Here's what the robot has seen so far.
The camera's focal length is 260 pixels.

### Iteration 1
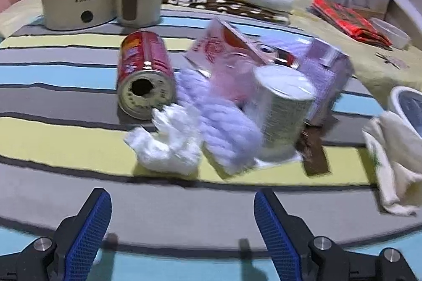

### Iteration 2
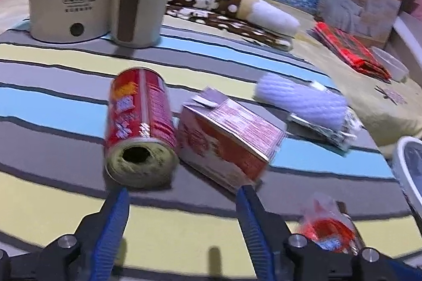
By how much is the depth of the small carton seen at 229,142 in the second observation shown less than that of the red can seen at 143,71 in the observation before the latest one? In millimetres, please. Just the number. 25
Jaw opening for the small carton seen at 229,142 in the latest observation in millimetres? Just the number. 70
